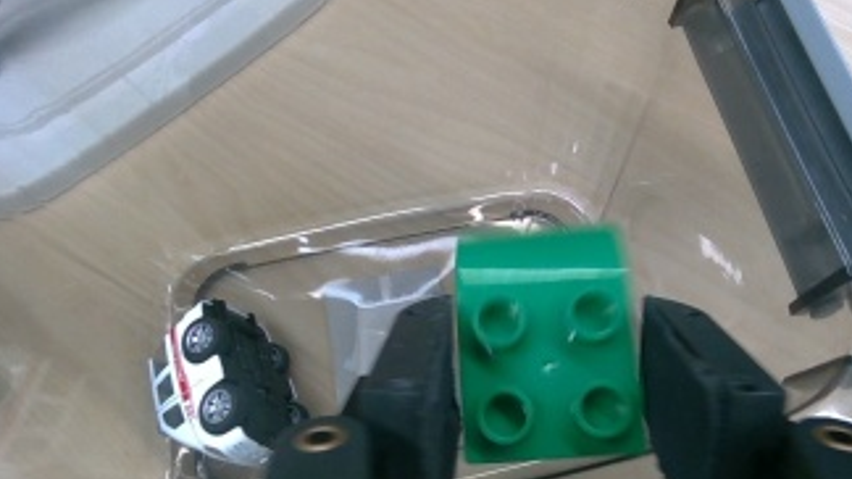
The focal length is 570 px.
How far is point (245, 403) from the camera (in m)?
0.194
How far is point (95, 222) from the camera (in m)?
0.270
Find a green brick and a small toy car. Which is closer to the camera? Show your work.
Green brick: pixel (550, 398), depth ~ 9.8 cm
Small toy car: pixel (222, 390), depth ~ 19.2 cm
Compare the depths: 9.8 < 19.2
Closer: green brick
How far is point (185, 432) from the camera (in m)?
0.194
